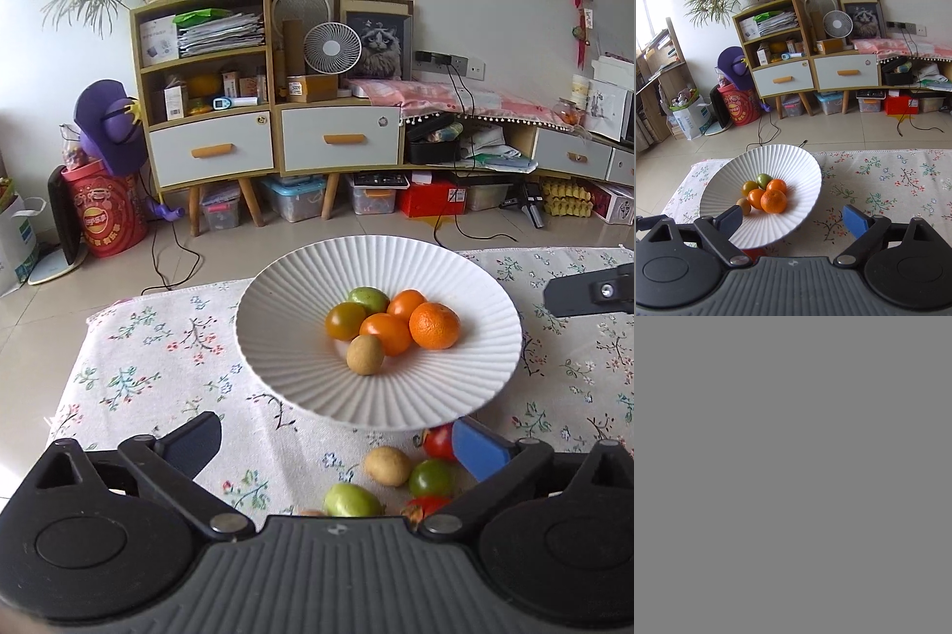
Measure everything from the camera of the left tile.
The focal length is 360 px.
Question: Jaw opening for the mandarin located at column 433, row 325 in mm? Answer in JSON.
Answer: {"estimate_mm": 36}

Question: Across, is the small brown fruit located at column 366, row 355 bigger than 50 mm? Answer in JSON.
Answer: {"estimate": false}

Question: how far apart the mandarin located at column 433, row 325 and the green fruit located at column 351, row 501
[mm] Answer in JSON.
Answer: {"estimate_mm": 125}

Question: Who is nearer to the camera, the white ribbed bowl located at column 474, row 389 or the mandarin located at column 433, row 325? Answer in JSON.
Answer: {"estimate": "white ribbed bowl"}

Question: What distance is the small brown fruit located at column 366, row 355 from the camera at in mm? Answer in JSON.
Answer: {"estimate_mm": 236}

